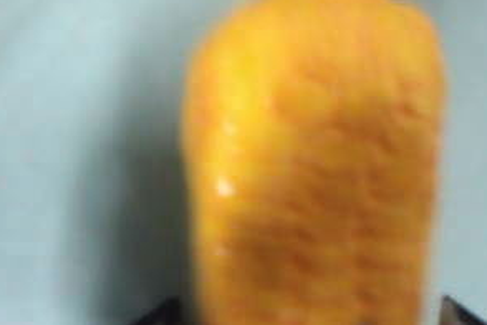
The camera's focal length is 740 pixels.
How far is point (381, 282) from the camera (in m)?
0.106
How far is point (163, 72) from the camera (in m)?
0.128
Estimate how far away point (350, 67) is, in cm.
9.7
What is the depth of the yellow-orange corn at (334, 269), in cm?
10.8
